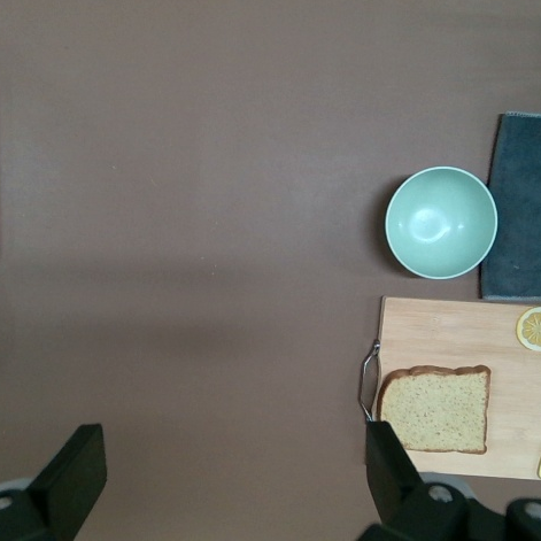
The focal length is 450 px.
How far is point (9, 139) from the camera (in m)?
0.570
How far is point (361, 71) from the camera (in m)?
0.555
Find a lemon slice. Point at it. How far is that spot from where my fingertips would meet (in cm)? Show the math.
Where the fingertips would meet: at (236, 428), depth: about 16.4 cm
Lemon slice: at (540, 325), depth: about 57.6 cm
Forward = object depth - fingertip depth = 57.6 - 16.4 = 41.2 cm
Right of the fingertips: about 36.9 cm
Down from the fingertips: about 1.7 cm
Total distance = sqrt(forward^2 + right^2 + down^2) = sqrt(41.2^2 + 36.9^2 + 1.7^2) = 55.3 cm
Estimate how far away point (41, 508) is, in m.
0.110
